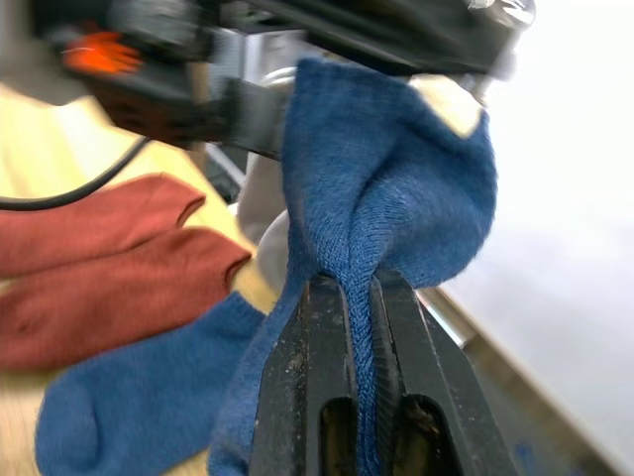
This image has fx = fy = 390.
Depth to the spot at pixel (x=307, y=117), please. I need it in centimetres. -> I'd say 10.1 centimetres.
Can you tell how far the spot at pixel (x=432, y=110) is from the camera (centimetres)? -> I'd estimate 10.7 centimetres.
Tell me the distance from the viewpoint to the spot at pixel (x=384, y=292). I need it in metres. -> Estimated at 0.081 metres.
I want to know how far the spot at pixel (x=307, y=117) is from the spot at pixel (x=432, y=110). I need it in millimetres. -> Roughly 35 millimetres.
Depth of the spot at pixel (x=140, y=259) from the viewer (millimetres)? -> Approximately 312 millimetres.
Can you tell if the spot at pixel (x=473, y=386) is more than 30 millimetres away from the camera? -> yes
